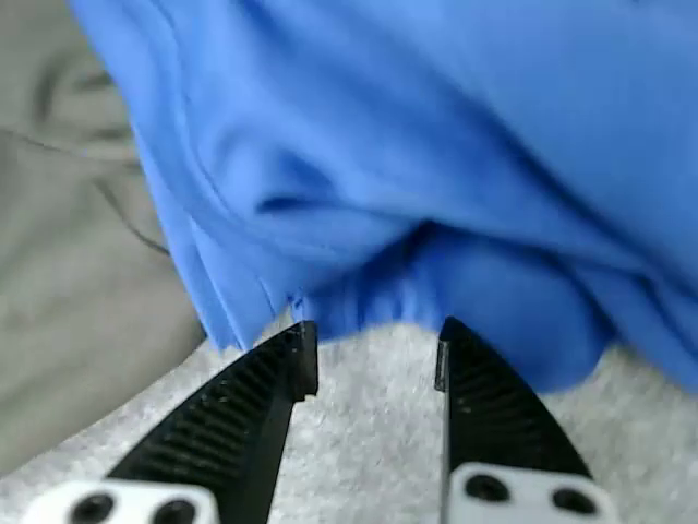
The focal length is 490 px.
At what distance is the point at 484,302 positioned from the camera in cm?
12.6

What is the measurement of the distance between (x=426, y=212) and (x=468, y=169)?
12 millimetres

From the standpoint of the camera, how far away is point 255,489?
3.35 inches

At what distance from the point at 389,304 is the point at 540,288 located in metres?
0.038

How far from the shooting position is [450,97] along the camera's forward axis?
0.102m

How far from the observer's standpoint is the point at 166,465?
8.2 cm

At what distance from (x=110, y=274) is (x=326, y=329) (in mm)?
64

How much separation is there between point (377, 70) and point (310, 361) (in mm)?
68

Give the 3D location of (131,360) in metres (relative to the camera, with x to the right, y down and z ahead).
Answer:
(-0.061, 0.031, 0.148)

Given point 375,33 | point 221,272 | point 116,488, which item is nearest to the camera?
point 116,488

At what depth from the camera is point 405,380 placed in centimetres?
15.1

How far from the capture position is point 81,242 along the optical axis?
14.0 centimetres

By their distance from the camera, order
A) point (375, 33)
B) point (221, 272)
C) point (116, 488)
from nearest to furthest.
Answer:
point (116, 488)
point (375, 33)
point (221, 272)

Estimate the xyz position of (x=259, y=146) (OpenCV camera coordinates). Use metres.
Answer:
(-0.016, -0.023, 0.105)

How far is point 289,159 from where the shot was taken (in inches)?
4.12

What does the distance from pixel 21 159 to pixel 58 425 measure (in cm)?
8.0

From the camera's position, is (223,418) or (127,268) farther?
(127,268)

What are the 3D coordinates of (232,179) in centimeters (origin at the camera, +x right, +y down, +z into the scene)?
(-2.3, -1.7, 10.8)

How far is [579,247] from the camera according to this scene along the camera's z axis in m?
0.113

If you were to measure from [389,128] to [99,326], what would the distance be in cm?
10.3

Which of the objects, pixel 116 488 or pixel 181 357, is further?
pixel 181 357

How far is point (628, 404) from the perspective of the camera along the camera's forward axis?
0.153 meters
